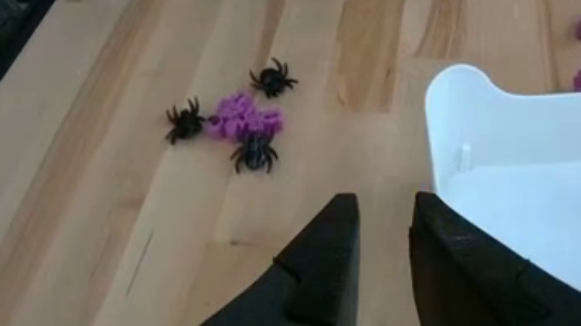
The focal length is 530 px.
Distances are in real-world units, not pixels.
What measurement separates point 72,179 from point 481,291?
301 millimetres

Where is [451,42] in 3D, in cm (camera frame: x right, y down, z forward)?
(10.7, -7.9, 33.7)

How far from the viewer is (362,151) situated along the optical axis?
303 millimetres

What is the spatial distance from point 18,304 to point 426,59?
270mm

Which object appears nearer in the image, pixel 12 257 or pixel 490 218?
pixel 490 218

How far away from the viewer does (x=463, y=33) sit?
340mm

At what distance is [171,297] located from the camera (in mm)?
275

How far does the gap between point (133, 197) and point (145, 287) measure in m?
0.056

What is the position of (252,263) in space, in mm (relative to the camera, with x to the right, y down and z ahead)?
(-19, 51, 277)

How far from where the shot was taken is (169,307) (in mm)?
272

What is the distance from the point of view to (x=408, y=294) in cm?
25.4

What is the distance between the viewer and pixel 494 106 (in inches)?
9.46

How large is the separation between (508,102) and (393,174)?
0.255 feet

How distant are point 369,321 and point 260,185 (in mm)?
97

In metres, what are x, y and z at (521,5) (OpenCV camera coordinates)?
(0.160, -0.109, 0.346)

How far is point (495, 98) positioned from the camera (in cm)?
23.6

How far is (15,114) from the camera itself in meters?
0.364

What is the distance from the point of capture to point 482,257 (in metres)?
0.075

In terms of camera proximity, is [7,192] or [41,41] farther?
[41,41]

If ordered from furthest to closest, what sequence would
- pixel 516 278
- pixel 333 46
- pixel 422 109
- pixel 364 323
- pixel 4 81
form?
pixel 4 81 → pixel 333 46 → pixel 422 109 → pixel 364 323 → pixel 516 278

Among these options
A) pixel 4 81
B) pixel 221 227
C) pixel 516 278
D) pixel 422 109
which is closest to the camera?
pixel 516 278

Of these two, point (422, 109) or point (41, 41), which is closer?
point (422, 109)

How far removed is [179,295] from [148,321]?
18mm
